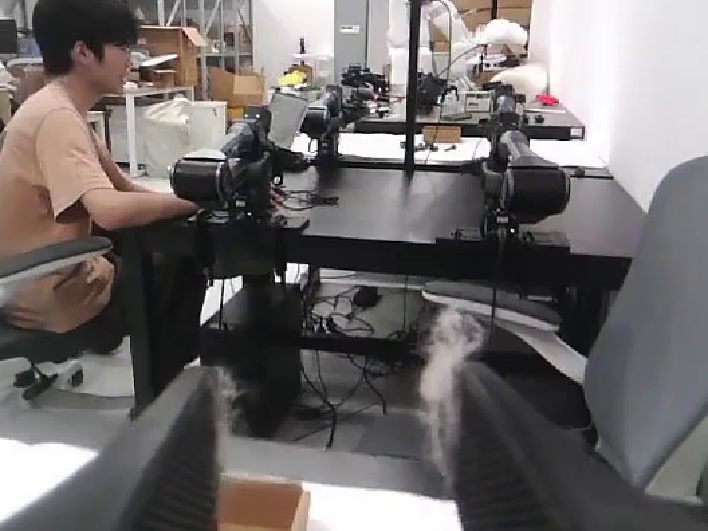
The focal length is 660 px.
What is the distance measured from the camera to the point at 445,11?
8.983ft

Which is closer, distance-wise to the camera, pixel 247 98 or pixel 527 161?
pixel 527 161

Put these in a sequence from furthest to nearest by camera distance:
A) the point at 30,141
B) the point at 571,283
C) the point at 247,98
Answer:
1. the point at 247,98
2. the point at 30,141
3. the point at 571,283

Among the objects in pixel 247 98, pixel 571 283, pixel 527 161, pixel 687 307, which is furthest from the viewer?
pixel 247 98

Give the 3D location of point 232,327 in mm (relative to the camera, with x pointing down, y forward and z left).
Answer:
(164, 1734, 319)

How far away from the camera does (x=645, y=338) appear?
0.956 m

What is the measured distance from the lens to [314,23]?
6.173m

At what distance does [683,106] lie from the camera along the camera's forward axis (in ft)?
4.064

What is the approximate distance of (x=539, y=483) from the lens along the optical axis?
0.081 m

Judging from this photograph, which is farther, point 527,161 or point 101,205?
point 101,205

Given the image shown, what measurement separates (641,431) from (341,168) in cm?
133.7

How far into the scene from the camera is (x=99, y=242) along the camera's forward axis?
4.870 feet

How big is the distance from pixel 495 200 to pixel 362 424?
93.4 centimetres

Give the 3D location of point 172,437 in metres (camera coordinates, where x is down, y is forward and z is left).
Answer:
(0.023, 0.090, 0.025)

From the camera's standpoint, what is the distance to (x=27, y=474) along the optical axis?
1.985 feet

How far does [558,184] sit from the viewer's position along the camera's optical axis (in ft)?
3.246

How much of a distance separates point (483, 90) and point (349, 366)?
5.849 ft

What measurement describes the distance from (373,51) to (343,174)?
4770 millimetres

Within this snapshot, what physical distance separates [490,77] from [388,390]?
2.082 metres

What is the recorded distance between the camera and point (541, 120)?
8.698ft

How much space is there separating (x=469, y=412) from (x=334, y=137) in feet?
6.491

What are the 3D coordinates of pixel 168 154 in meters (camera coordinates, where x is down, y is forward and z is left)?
(-0.784, 4.601, 1.316)
